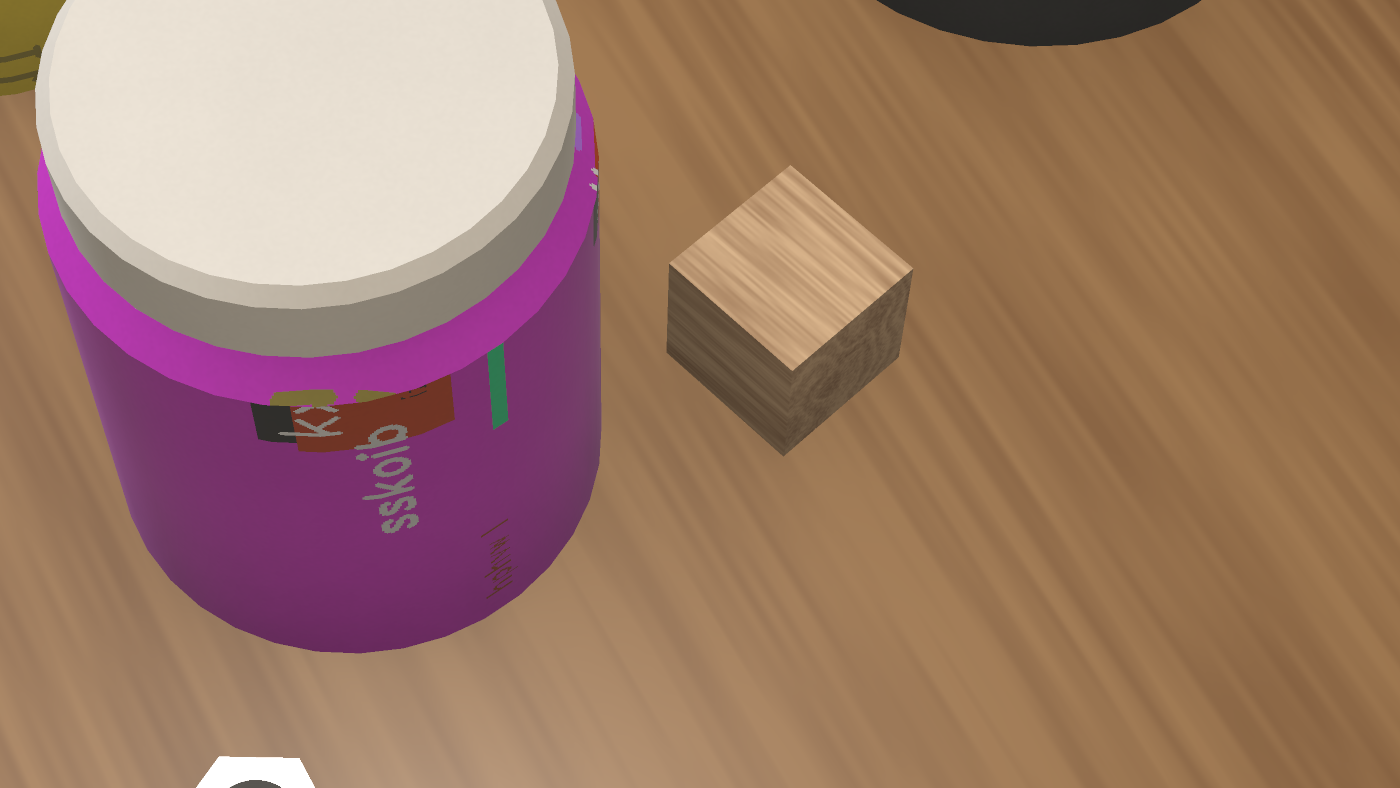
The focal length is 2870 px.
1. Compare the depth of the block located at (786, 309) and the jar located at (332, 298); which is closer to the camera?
the jar
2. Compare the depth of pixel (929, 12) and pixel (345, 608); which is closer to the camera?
pixel (345, 608)
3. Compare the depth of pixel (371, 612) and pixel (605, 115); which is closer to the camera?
pixel (371, 612)
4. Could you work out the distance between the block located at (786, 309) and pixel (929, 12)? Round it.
8 centimetres
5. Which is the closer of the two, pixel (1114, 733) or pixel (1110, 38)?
pixel (1114, 733)
